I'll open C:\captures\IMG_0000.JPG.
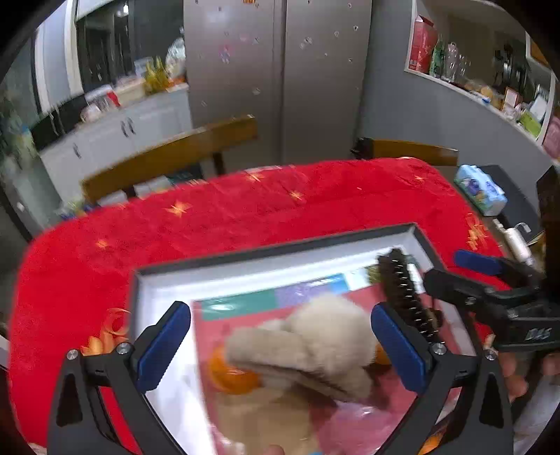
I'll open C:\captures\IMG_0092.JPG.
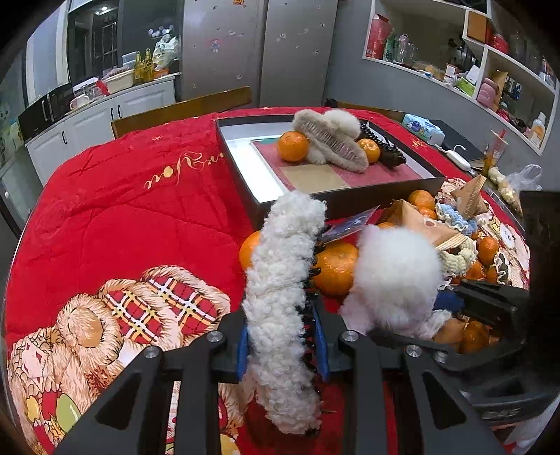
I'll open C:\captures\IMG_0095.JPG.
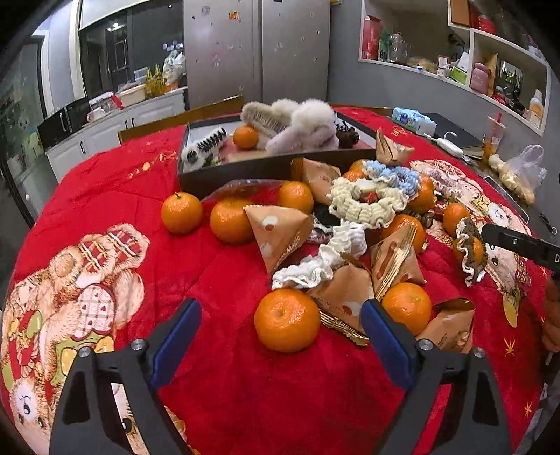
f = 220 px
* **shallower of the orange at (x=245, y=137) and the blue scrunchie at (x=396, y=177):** The blue scrunchie.
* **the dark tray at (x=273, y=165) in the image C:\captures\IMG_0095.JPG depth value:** 0.22 meters.
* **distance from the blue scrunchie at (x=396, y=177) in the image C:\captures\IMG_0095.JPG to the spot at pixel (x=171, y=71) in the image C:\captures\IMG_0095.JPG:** 1.82 meters.
